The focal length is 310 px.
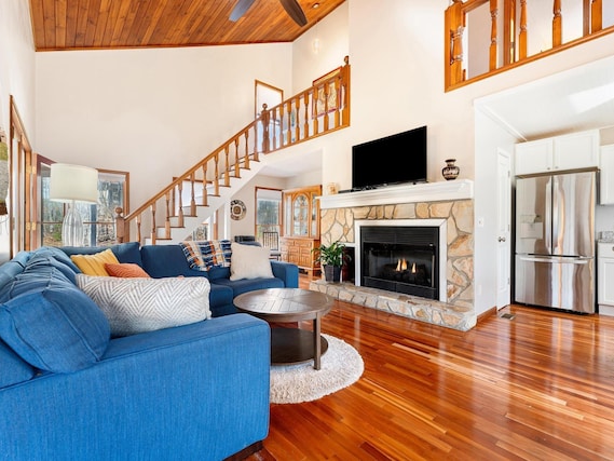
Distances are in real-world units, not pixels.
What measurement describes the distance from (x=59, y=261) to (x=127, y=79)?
4374 millimetres

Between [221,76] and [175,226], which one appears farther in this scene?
[221,76]

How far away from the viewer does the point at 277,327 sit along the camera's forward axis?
2860mm

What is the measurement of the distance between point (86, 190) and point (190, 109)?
3.30 metres

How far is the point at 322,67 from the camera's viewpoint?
6.61 m

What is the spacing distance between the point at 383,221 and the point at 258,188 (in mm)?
3797

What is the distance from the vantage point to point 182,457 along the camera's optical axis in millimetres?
1124

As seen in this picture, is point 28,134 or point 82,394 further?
point 28,134

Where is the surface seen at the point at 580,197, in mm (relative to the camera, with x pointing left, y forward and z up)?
(-3165, 3735, 390)

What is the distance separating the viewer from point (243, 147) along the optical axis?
6.45m

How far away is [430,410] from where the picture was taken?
175 centimetres

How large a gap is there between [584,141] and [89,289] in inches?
200

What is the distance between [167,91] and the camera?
5408mm

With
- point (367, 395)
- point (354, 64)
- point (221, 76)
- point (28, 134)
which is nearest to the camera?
point (367, 395)

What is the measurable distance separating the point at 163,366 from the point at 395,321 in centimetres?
277

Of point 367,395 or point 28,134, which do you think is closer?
point 367,395

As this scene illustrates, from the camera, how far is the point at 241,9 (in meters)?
3.16

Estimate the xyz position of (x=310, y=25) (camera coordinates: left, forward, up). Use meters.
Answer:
(-0.06, 6.63, 4.40)

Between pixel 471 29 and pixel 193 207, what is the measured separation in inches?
182

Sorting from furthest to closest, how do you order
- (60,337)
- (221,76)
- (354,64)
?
1. (221,76)
2. (354,64)
3. (60,337)

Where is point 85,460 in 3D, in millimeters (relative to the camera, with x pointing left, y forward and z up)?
(689, 930, -715)

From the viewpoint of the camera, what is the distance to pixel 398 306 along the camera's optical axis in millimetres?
3547

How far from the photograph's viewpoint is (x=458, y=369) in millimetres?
2256
